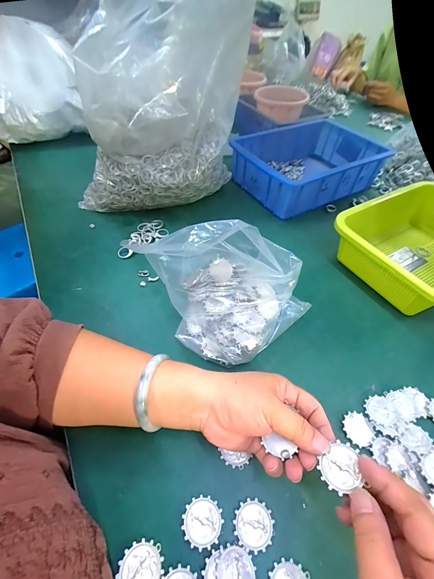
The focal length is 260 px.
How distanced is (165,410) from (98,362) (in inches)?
2.97

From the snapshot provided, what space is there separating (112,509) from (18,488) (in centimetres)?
10.3

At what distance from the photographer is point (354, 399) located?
0.987 ft

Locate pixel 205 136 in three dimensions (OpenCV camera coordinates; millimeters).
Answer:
(-19, -250, 429)

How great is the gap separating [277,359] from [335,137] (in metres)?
0.60

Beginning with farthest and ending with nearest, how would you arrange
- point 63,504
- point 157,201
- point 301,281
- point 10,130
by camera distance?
1. point 10,130
2. point 157,201
3. point 301,281
4. point 63,504

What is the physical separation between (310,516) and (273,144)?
66.2 centimetres

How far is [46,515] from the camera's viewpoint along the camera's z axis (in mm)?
164

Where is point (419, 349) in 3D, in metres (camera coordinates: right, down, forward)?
(0.266, 0.078, 0.345)

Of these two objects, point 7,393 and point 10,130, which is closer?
point 7,393

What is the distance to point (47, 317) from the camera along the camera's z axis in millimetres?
258

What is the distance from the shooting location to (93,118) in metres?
0.35

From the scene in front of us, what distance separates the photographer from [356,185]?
56.5 cm

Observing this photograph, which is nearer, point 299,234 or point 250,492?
point 250,492

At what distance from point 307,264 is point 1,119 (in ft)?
2.27

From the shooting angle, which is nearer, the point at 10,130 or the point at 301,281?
the point at 301,281

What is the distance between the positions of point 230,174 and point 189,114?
225mm

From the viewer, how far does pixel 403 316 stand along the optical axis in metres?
0.38

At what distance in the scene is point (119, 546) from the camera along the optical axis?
21.3 centimetres

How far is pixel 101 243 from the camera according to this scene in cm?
43.9

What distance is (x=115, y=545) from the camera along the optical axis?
21.3cm

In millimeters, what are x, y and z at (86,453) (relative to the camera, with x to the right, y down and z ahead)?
(-127, 158, 255)

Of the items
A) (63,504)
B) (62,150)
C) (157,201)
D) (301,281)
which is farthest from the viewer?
(62,150)
